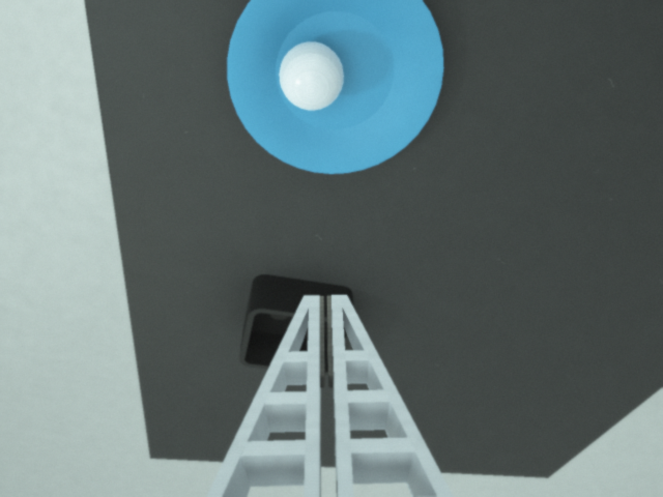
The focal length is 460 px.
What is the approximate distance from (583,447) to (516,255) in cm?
67.2

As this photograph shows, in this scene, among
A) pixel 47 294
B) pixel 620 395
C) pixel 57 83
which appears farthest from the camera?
pixel 47 294

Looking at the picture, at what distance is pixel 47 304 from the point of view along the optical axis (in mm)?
1895

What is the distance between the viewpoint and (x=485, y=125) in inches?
18.91

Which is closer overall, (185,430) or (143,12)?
(143,12)

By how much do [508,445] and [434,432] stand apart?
18.7 centimetres

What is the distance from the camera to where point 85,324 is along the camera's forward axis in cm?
198.8

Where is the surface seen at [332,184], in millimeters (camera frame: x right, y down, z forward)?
(1, -73, 524)

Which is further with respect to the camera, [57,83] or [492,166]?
[57,83]

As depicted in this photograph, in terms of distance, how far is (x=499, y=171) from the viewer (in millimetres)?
519

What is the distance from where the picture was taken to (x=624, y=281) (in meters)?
0.651

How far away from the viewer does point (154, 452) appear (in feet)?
3.159

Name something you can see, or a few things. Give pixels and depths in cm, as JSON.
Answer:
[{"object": "ball", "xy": [311, 76], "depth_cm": 38.0}, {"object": "bin", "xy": [282, 302], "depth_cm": 58.7}, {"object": "plate", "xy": [370, 96], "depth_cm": 45.1}]

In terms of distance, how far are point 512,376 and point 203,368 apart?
533 millimetres

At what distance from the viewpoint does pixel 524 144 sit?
0.497 m

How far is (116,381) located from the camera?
2292mm

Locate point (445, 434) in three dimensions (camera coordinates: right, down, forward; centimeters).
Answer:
(23.7, 38.5, 95.1)

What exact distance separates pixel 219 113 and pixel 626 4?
385mm
